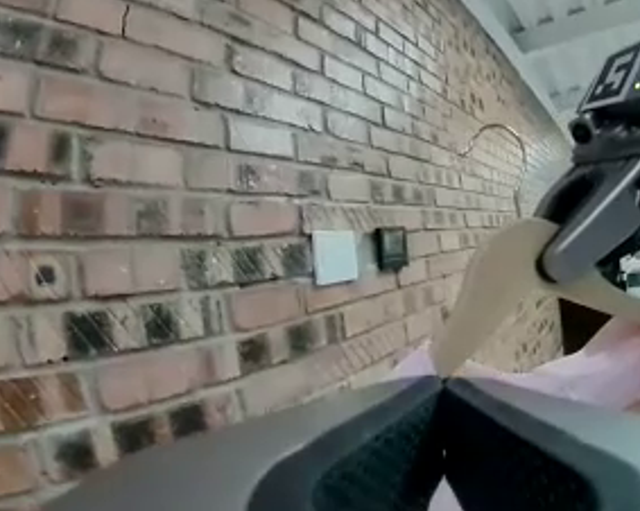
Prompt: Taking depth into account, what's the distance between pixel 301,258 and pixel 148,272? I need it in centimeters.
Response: 23.9

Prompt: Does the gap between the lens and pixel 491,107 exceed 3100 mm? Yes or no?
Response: No

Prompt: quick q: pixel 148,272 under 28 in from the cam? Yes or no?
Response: Yes

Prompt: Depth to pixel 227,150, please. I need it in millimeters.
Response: 515

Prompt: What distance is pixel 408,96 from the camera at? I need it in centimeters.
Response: 83.7

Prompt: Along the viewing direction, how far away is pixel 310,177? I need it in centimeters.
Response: 61.6

